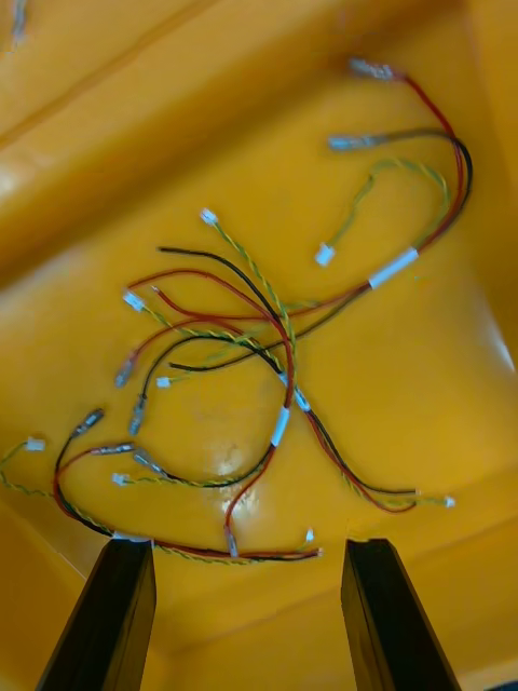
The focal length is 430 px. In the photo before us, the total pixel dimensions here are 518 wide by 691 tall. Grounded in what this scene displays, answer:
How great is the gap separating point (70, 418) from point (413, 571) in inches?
8.77

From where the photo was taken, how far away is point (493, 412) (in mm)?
224

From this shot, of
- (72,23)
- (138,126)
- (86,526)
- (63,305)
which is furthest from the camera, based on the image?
(86,526)

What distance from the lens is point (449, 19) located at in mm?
153

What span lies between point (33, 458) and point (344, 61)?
235 millimetres

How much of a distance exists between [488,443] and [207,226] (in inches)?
7.42

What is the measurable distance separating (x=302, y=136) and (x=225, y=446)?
0.152 m

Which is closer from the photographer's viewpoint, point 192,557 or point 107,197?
point 107,197

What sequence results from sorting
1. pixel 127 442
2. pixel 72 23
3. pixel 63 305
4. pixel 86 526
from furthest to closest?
pixel 86 526 → pixel 127 442 → pixel 63 305 → pixel 72 23

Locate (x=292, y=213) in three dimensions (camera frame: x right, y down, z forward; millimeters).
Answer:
(18, -56, 180)

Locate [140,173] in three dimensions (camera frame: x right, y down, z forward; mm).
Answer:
(-42, -67, 165)

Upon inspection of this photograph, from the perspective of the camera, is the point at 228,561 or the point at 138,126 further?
the point at 228,561

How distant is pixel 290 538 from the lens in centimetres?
25.4

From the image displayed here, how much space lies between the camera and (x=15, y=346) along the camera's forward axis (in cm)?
19.9

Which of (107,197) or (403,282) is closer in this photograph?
(107,197)

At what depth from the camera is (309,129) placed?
0.167m

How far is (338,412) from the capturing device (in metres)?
0.220

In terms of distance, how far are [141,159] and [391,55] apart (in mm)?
102

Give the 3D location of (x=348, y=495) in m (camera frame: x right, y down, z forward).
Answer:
(0.056, 0.085, 0.242)

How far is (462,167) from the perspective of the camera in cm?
17.3

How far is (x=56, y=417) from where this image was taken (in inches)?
8.48

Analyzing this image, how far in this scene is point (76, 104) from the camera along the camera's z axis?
0.107m

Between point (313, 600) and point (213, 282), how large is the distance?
0.725ft
